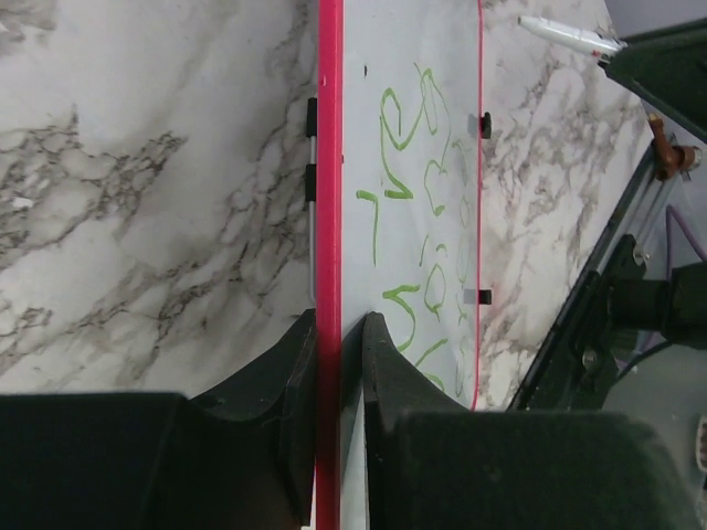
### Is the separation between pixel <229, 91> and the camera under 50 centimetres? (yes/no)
yes

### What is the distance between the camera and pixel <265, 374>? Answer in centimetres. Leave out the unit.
8.9

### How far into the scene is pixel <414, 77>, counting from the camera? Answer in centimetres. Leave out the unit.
18.9

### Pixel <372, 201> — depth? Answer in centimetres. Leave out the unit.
14.7

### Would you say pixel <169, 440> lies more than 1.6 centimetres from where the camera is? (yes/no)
yes

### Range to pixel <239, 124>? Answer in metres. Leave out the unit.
0.279

